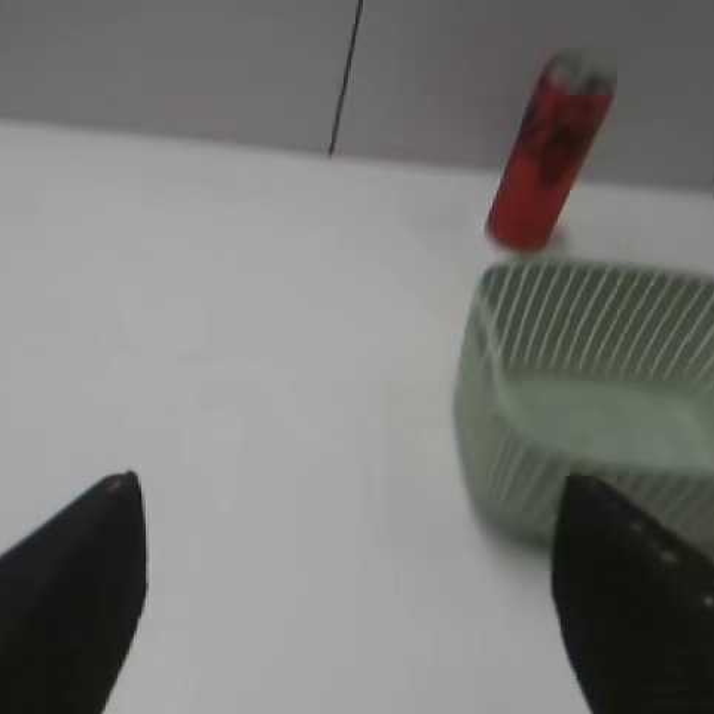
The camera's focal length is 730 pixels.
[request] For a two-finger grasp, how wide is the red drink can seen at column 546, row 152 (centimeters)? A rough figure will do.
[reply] 6 centimetres
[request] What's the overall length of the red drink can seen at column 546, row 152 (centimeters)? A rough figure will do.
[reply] 16 centimetres
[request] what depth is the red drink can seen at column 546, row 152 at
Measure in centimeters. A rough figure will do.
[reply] 60 centimetres
